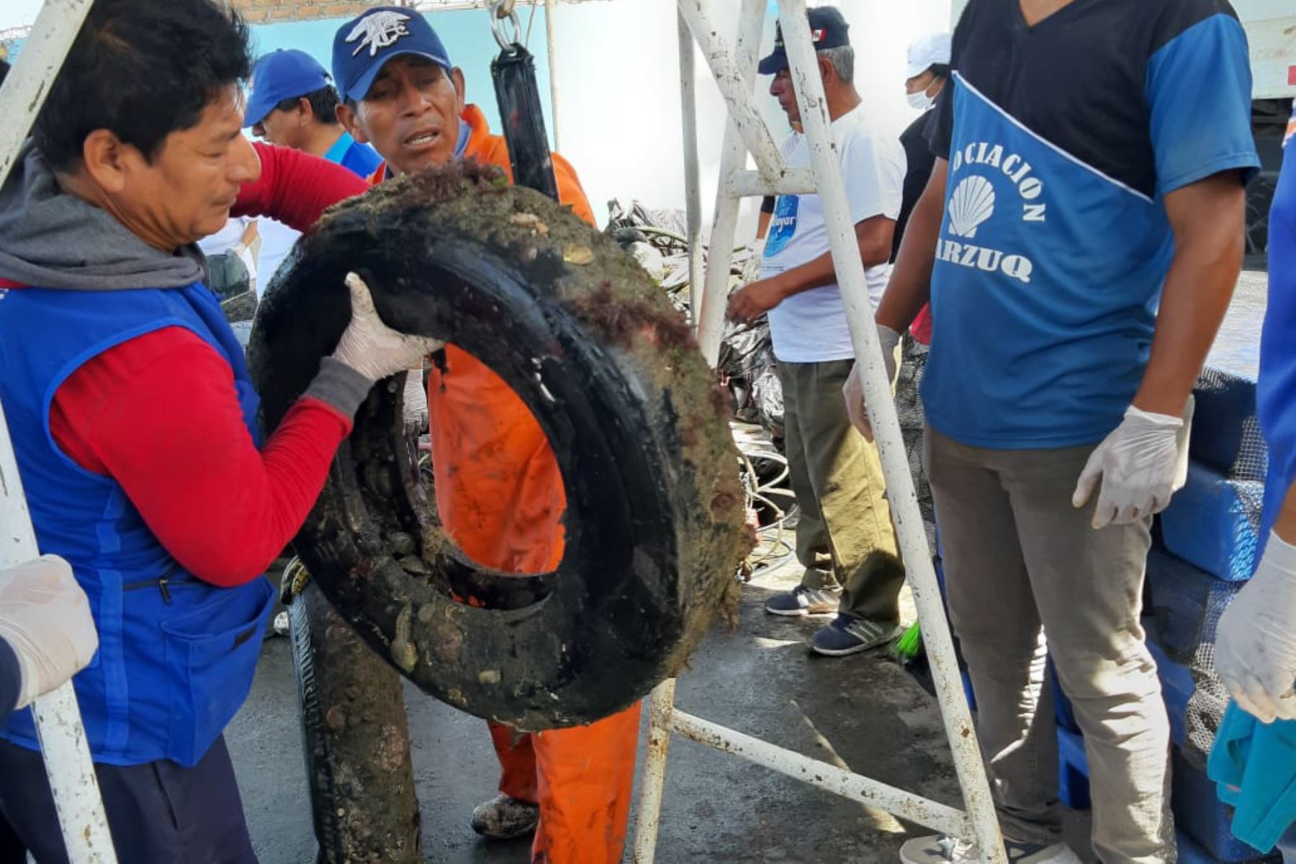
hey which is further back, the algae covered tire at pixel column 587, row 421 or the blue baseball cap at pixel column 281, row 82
blue baseball cap

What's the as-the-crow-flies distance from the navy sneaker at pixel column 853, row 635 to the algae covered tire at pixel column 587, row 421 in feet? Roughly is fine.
6

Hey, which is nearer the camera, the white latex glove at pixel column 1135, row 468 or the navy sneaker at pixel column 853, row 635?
white latex glove

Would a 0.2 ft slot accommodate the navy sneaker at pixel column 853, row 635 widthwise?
nope

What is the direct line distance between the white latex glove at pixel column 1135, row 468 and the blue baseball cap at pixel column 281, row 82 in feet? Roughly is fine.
7

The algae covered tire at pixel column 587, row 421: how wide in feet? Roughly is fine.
2

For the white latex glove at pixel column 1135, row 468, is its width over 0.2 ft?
yep

